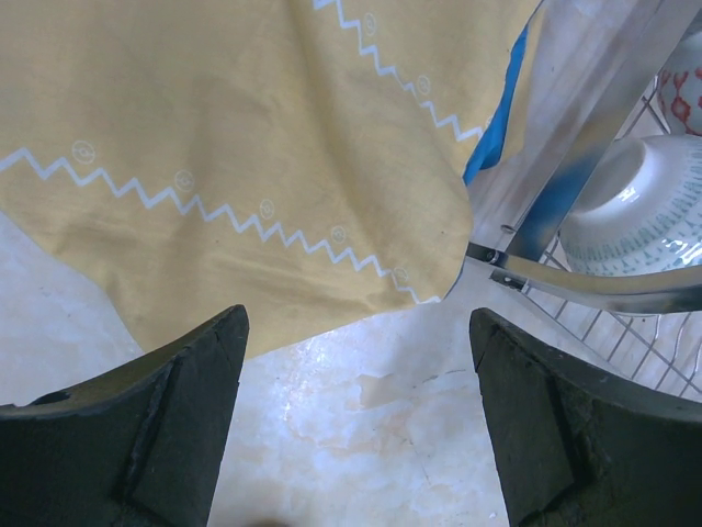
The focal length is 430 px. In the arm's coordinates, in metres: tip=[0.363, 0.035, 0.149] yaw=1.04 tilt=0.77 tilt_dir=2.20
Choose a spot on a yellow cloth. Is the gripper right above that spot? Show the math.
Yellow cloth: pixel (219, 132)
Where the gripper would land: (291, 263)
Error right in the picture ~ -0.037 m
Error up in the picture ~ 0.075 m
Picture right, in the arm's axes = (cos(yaw), sin(yaw)) = (cos(1.04), sin(1.04)) = (0.506, 0.862)
Picture up, in the arm's axes = (-sin(yaw), cos(yaw)) = (-0.862, 0.506)
Move = error right * picture right + error up * picture up = -0.037 * (0.506, 0.862) + 0.075 * (-0.862, 0.506) = (-0.083, 0.006) m
Goal = tip + move = (0.363, 0.035) + (-0.083, 0.006) = (0.280, 0.041) m
Distance to move = sqrt((-0.083)**2 + 0.006**2) = 0.083 m
Lined up (within 0.02 m)? 0.083 >= 0.02, so no
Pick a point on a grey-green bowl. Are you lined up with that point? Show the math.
Grey-green bowl: pixel (642, 203)
Where the gripper would land: (291, 263)
Error right in the picture ~ 0.163 m
Error up in the picture ~ 0.037 m
Picture right, in the arm's axes = (cos(yaw), sin(yaw)) = (cos(1.04), sin(1.04)) = (0.506, 0.862)
Picture up, in the arm's axes = (-sin(yaw), cos(yaw)) = (-0.862, 0.506)
Move = error right * picture right + error up * picture up = 0.163 * (0.506, 0.862) + 0.037 * (-0.862, 0.506) = (0.051, 0.159) m
Goal = tip + move = (0.363, 0.035) + (0.051, 0.159) = (0.414, 0.194) m
Distance to move = sqrt(0.051**2 + 0.159**2) = 0.167 m
Lined up (within 0.02 m)? 0.167 >= 0.02, so no
